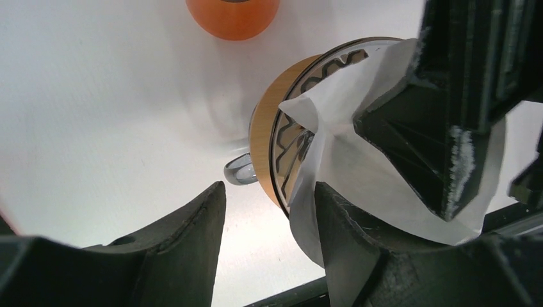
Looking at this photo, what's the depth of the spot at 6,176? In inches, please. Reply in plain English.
Approximately 10.4 inches.
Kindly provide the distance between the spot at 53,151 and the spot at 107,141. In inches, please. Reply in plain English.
Straight line: 2.0 inches.
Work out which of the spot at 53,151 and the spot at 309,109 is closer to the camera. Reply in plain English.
I'd say the spot at 309,109.
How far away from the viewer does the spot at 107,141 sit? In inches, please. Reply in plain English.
Close to 10.7 inches.
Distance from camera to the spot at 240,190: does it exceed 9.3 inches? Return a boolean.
True
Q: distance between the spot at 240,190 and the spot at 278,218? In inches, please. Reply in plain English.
roughly 2.1 inches
